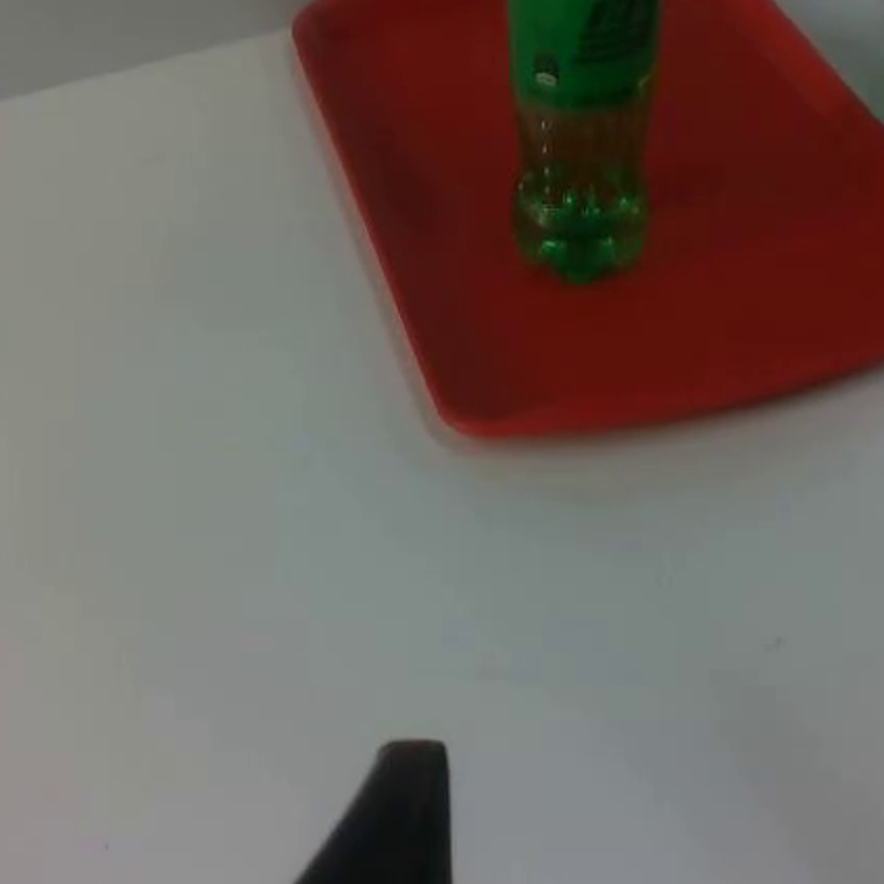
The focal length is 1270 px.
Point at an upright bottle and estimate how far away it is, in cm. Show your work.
Position in the image: (584, 121)
Opposite edges: (518, 118), (647, 118)
Span in pixels = 647 - 518 = 129 px
Physical span ≈ 5.4 cm
Distance = focal length * physical span / span in pixels = 1270 * 5.4 / 129 = 53.2 cm
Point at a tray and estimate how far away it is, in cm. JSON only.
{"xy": [789, 265], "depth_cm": 58.5}
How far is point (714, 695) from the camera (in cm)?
45.1
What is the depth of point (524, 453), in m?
0.53
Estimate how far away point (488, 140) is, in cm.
65.8
